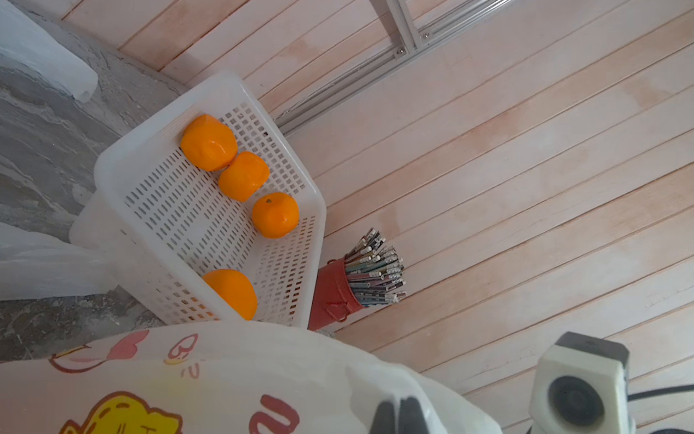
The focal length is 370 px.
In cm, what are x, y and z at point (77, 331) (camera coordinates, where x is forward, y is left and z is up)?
(35.7, 22.5, -9.0)

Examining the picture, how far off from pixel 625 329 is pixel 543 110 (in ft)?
1.33

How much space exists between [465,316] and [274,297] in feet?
1.26

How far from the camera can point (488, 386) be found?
2.199ft

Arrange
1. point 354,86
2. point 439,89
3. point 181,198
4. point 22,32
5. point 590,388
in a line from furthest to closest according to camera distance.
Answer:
point 354,86, point 439,89, point 181,198, point 22,32, point 590,388

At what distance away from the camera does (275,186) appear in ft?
2.12

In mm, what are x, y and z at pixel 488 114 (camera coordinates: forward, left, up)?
(704, -288, 193)

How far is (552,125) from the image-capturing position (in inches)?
25.85

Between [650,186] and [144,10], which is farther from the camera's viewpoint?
[650,186]

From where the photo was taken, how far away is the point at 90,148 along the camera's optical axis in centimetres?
44.7

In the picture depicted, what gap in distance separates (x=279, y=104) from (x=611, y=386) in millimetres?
776

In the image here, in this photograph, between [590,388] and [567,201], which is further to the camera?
[567,201]

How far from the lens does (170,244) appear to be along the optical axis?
0.47m

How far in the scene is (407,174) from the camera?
76.0 centimetres

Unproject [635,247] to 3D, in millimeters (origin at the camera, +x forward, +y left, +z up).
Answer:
(588, -517, -53)

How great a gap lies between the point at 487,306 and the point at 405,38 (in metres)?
0.51

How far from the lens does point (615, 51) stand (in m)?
0.62

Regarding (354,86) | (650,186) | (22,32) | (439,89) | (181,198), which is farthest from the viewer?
(354,86)

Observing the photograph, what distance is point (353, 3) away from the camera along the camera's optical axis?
64.2 centimetres

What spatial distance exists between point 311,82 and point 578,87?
21.07 inches

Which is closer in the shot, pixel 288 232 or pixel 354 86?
pixel 288 232

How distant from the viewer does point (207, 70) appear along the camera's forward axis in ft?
2.18

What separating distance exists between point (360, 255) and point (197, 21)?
0.41 meters
